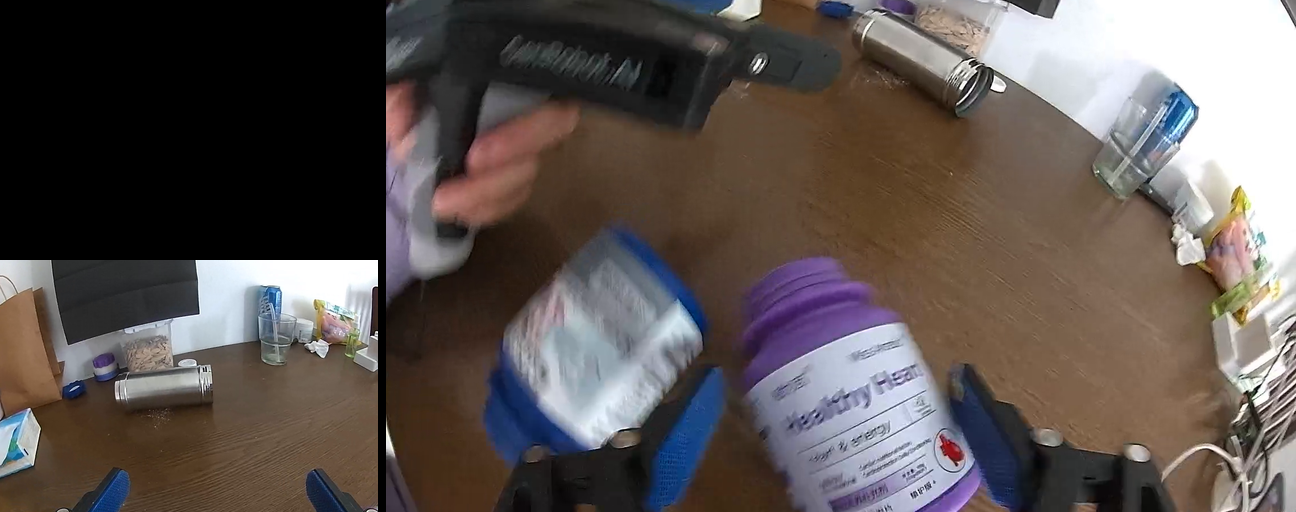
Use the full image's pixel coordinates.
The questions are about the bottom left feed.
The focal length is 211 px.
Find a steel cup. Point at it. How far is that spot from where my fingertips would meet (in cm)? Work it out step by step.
Where the fingertips would meet: pixel (216, 465), depth ≈ 13.1 cm
Steel cup: pixel (164, 391), depth ≈ 32.1 cm
Forward = object depth − fingertip depth = 32.1 − 13.1 = 19.0 cm
Right of the fingertips ≈ -8.3 cm
Down from the fingertips ≈ -6.5 cm
Distance = √(forward² + right² + down²) = √(19.0² + (-8.3)² + (-6.5)²) = 21.7 cm
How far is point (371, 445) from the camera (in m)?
0.257
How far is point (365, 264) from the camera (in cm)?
57.2
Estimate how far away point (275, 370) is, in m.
0.451
